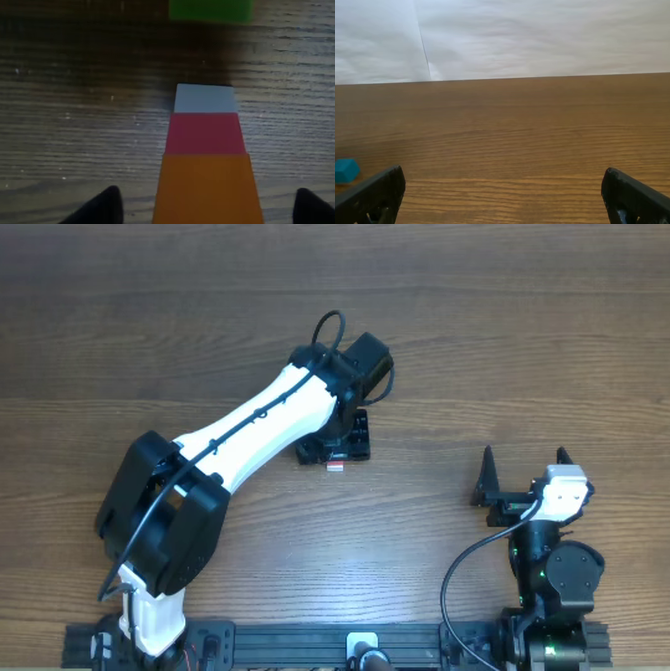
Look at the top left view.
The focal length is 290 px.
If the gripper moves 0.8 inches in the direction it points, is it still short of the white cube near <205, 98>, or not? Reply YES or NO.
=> YES.
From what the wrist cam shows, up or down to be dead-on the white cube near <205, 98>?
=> Up.
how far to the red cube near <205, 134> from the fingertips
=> Roughly 1.0 inches.
